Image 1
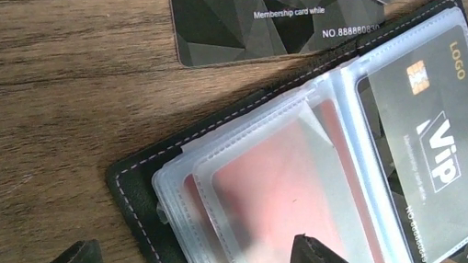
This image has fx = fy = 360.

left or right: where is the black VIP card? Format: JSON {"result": "right"}
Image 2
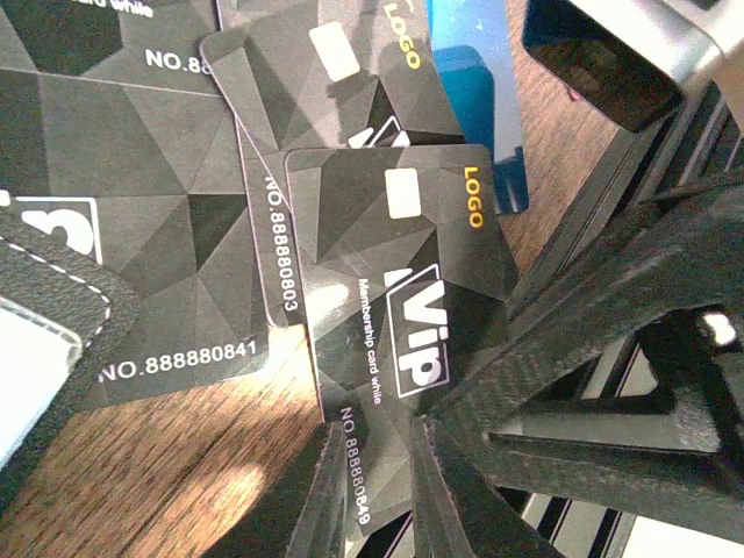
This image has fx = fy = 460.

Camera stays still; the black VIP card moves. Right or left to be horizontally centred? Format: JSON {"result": "right"}
